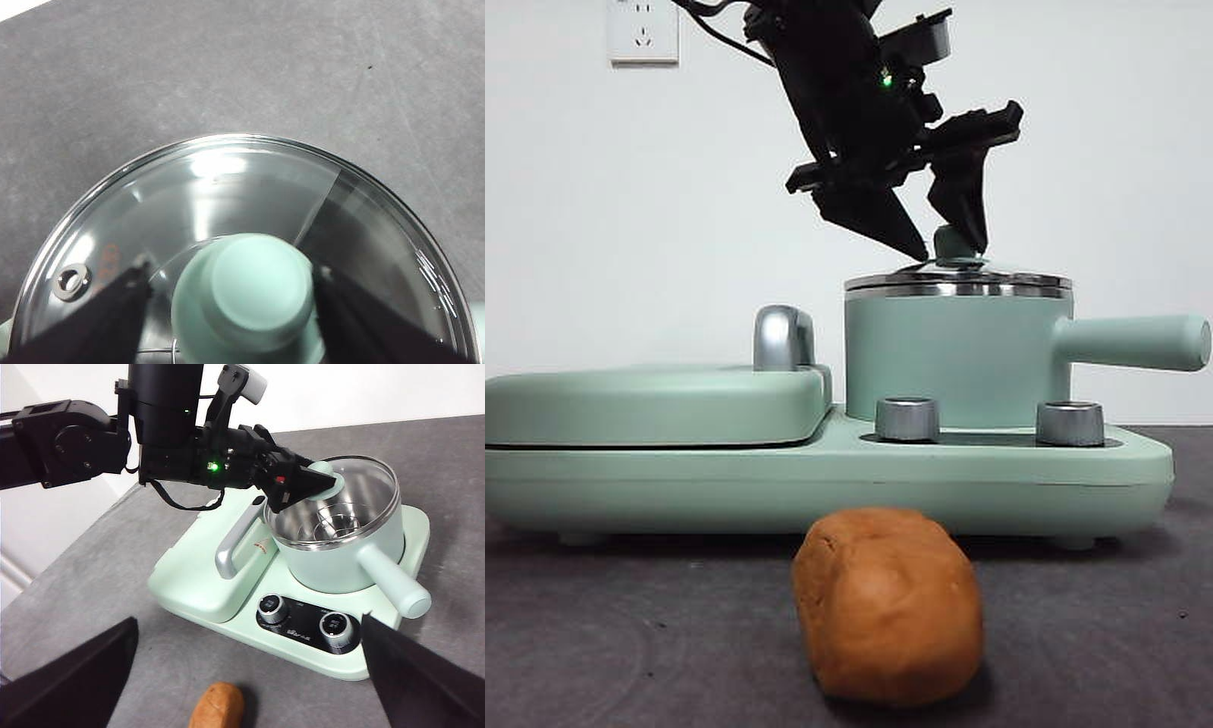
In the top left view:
(1) Estimate the distance from the camera to the spot at pixel x=83, y=115. Roughly is fine.
Solution: 0.36 meters
(2) Estimate the distance from the camera to the spot at pixel x=474, y=229. Roughly is fine.
Solution: 0.33 meters
(3) Estimate the distance from the camera to the spot at pixel x=232, y=209. Roughly is fine.
Solution: 0.17 meters
(4) Estimate the distance from the camera to the spot at pixel x=248, y=21. Roughly is fine.
Solution: 0.44 meters
(5) Estimate the distance from the camera to the spot at pixel x=426, y=216. Roughly is fine.
Solution: 0.33 meters
(6) Estimate the distance from the camera to the spot at pixel x=204, y=164. Roughly is fine.
Solution: 0.17 meters
